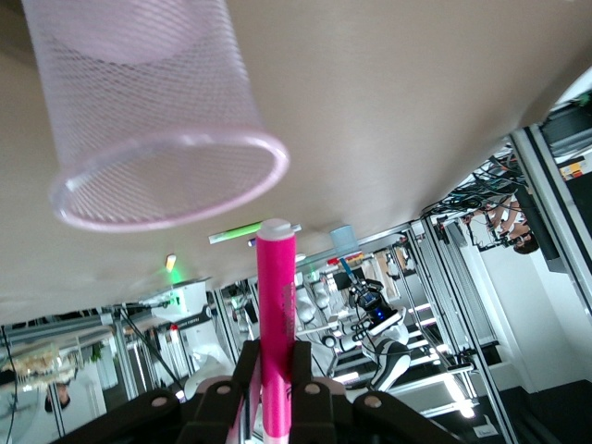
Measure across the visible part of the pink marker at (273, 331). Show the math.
Actual span ~ 1.4 cm
Edge pixels: (260, 331), (294, 331)
Span in pixels = 294 - 260 = 34 px
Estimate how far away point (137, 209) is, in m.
0.17
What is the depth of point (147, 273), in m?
0.84
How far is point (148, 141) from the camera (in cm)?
10.9
